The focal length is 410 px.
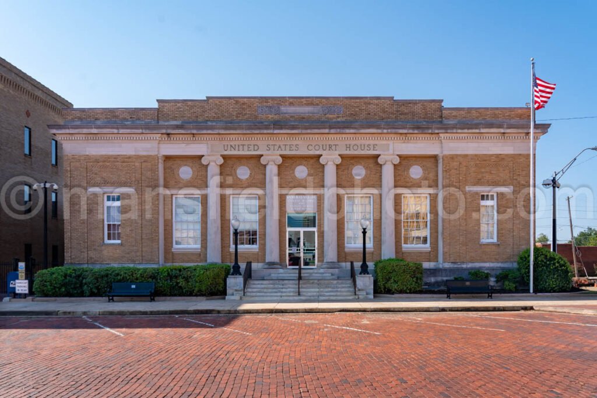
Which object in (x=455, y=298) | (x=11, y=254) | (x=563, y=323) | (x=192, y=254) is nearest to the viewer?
(x=563, y=323)

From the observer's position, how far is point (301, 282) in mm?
19188

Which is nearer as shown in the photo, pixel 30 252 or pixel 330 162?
pixel 330 162

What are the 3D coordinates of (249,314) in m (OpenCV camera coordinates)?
(-1.82, 4.29, 15.05)

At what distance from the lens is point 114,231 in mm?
21391

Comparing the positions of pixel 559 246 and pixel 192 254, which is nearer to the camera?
pixel 192 254

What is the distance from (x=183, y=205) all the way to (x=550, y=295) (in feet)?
60.1

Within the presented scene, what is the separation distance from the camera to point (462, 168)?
21.0 m

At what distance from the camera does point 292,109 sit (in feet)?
71.0

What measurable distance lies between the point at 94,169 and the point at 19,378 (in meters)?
15.3

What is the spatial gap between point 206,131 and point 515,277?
16988 mm

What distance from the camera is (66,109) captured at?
21.2 metres

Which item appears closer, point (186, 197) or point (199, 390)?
point (199, 390)

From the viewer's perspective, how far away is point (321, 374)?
307 inches

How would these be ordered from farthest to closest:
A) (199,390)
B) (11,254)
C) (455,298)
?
(11,254)
(455,298)
(199,390)

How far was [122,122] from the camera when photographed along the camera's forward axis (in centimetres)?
2119

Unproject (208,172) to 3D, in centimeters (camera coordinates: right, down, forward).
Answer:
(-472, -137, 2134)

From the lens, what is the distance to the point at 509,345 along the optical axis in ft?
32.6

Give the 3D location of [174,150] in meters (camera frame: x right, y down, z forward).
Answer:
(-6.50, -2.56, 21.30)

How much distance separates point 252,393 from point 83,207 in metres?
17.8

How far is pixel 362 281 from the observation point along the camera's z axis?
18219 millimetres

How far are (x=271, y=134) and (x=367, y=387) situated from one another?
1569 cm

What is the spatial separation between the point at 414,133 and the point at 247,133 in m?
8.60
